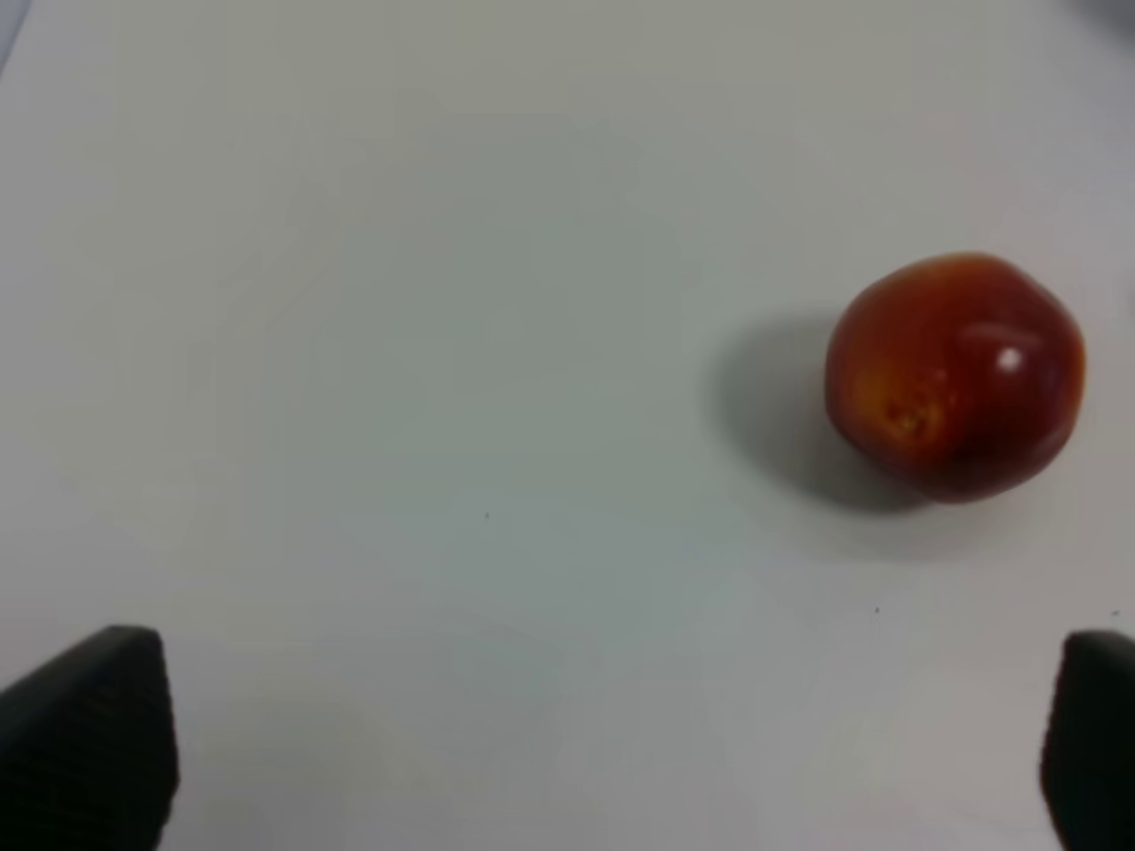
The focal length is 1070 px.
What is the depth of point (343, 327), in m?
0.393
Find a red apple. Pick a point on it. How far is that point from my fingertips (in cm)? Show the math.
Where the fingertips would meet: at (607, 694), depth: about 12.4 cm
Red apple: at (954, 359), depth: about 30.8 cm
Ahead = object depth - fingertip depth = 30.8 - 12.4 = 18.4 cm
Right of the fingertips: about 10.4 cm
Down from the fingertips: about -5.1 cm
Straight-line distance = sqrt(ahead^2 + right^2 + down^2) = sqrt(18.4^2 + 10.4^2 + (-5.1)^2) = 21.7 cm
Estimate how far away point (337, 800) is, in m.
0.315
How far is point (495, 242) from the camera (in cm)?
41.1
